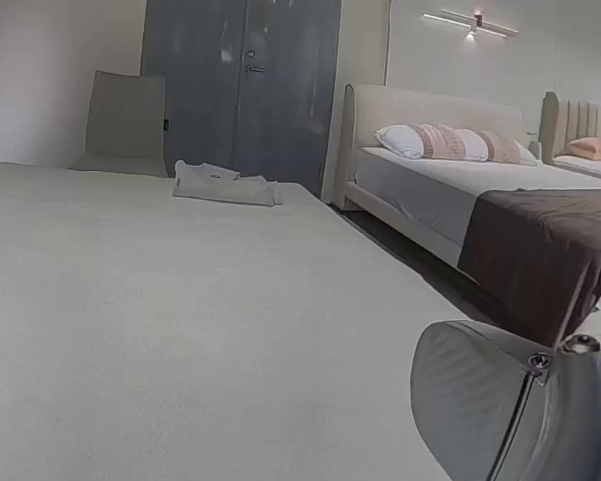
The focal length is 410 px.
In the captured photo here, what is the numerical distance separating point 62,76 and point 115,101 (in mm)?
960

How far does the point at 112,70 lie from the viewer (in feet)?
7.863

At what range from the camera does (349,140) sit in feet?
9.874

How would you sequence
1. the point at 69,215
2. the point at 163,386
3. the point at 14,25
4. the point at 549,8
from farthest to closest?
1. the point at 549,8
2. the point at 14,25
3. the point at 69,215
4. the point at 163,386

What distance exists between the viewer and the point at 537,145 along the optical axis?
375.4 centimetres

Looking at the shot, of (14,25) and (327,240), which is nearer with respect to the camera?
(327,240)

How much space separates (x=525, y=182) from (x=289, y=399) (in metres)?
2.181

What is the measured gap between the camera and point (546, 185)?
213.5 centimetres

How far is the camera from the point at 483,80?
11.214 feet

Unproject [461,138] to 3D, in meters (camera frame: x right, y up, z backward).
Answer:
(1.201, 0.669, -2.884)

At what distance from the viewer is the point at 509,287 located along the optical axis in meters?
1.613

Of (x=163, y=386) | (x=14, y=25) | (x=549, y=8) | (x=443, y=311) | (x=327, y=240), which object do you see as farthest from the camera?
(x=549, y=8)

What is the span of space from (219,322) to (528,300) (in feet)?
4.539

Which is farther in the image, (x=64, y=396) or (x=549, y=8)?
(x=549, y=8)

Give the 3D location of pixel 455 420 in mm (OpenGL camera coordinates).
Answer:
(38, -44, -93)

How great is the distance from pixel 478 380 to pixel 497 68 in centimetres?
411.3

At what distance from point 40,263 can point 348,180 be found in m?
2.652

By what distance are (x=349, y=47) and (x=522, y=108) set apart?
2030 mm

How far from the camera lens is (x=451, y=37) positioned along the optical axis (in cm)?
316.7

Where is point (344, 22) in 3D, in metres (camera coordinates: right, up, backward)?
(0.402, 1.601, -2.848)

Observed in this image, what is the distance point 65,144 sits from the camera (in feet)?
8.029

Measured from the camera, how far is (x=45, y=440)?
305mm
